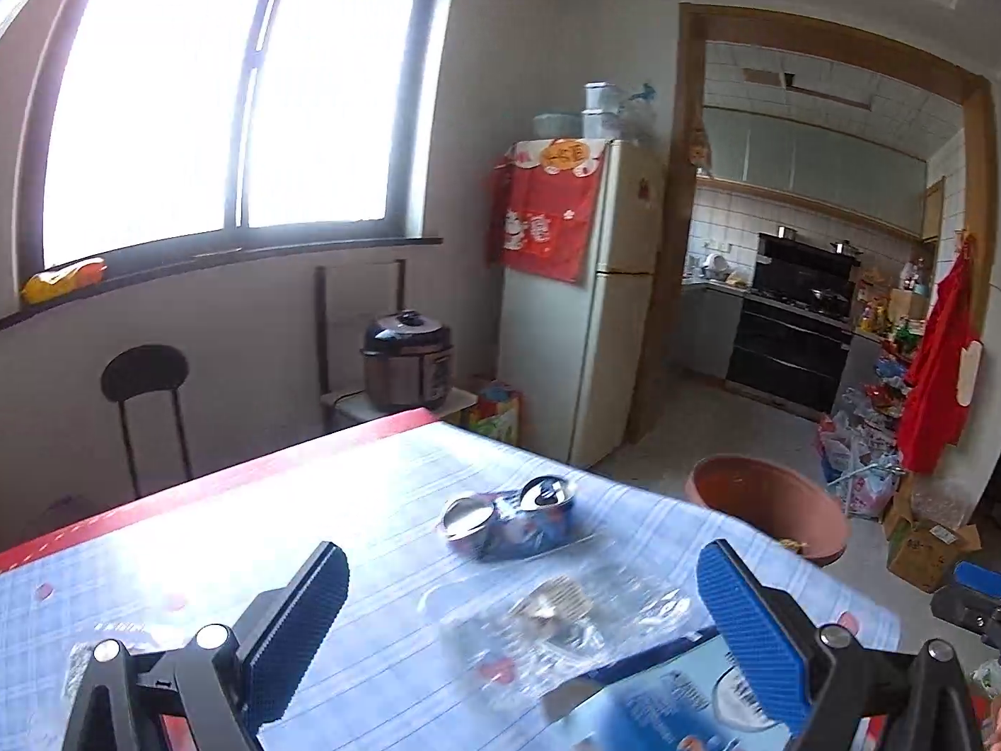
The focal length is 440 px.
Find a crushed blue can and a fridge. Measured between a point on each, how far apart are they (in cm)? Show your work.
Crushed blue can: at (509, 519), depth ≈ 38.9 cm
Fridge: at (594, 296), depth ≈ 152.5 cm
Difference in the image plane ≈ 61.3 cm
Depth difference = 152.5 − 38.9 = 113.6 cm
Total distance = √(difference in the image plane² + depth difference²) = √(61.3² + 113.6²) = 129.1 cm
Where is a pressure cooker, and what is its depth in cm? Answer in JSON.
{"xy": [407, 361], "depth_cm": 118.7}
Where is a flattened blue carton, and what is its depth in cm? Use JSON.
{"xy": [672, 742], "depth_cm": 17.8}
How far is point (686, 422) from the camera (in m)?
2.523
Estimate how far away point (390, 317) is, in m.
1.265
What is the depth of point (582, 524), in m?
0.402
